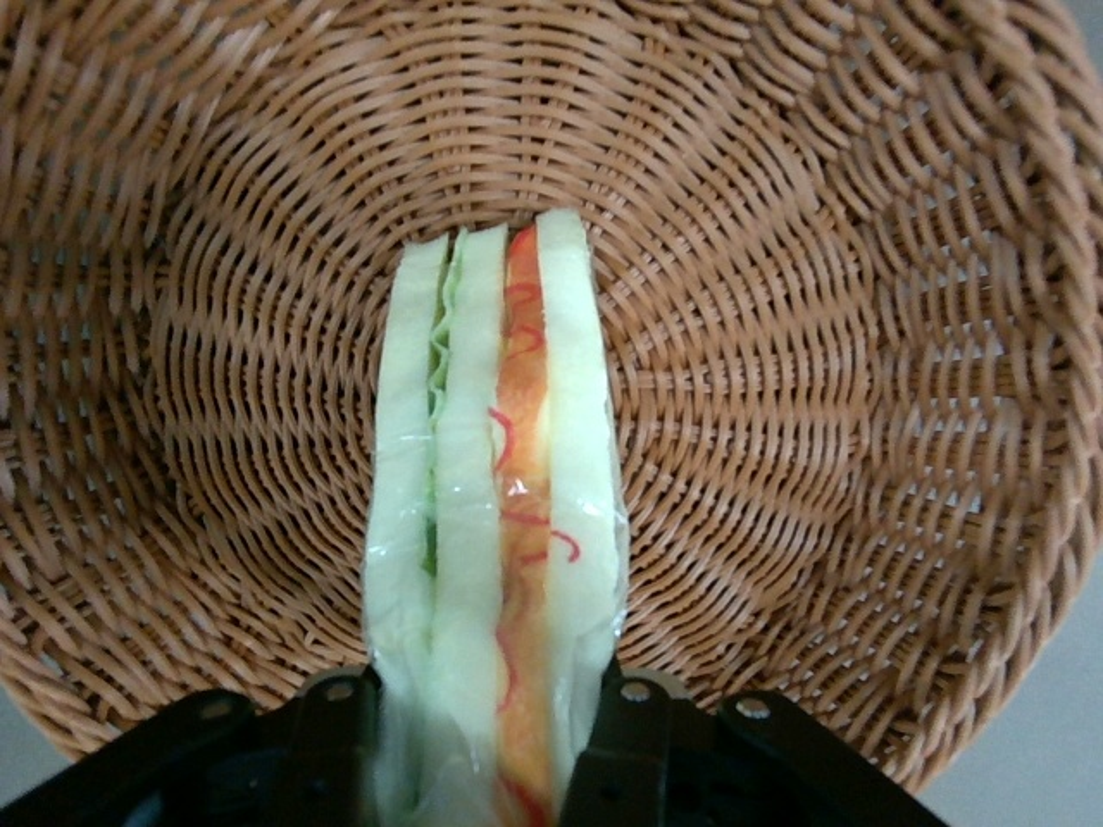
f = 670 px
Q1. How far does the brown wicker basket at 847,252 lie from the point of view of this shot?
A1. 18.8 centimeters

